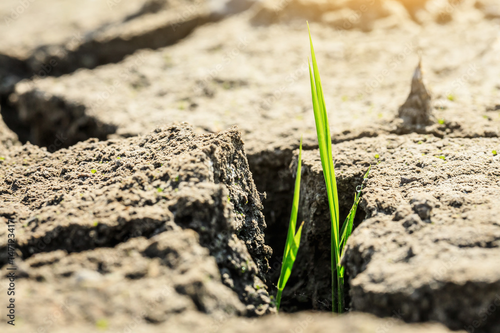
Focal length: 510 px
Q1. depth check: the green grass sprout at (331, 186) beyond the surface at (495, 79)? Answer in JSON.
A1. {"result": false}

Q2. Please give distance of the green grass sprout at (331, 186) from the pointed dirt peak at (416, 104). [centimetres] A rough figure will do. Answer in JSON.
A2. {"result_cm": 9}

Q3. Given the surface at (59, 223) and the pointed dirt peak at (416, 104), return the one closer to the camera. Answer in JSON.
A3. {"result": "surface at (59, 223)"}

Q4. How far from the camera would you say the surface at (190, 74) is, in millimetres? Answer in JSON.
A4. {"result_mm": 314}

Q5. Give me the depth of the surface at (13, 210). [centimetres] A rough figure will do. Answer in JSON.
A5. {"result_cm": 18}

